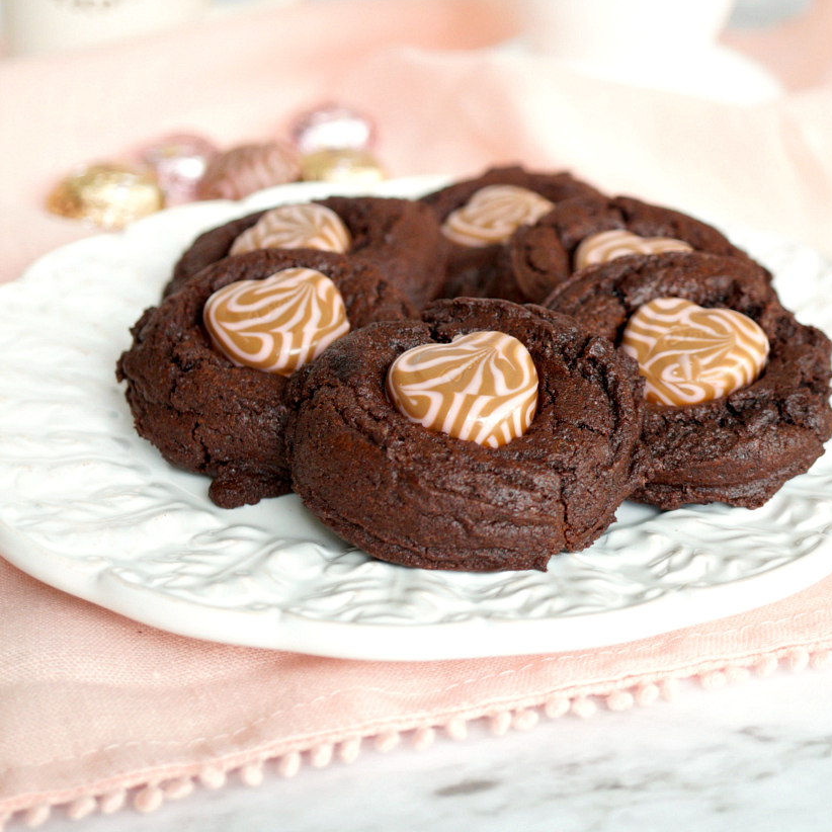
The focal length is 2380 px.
Looking through the camera, the pink foil wrapped candy seen at (250, 170) is about 651 mm away.
Given the gold foil wrapped candy seen at (107, 195) and the stack of cookies seen at (477, 367), the farther one from the lens is the gold foil wrapped candy.
Tip to tip, the stack of cookies seen at (477, 367) measures about 146 mm.
A grasp on the chocolate cookie seen at (465, 476) requires a jaw opening of about 68 mm.
From the lens, the caramel swirl candy seen at (468, 388) is about 468 mm away.
A ruler laid along the gold foil wrapped candy seen at (107, 195) would read about 31 mm.
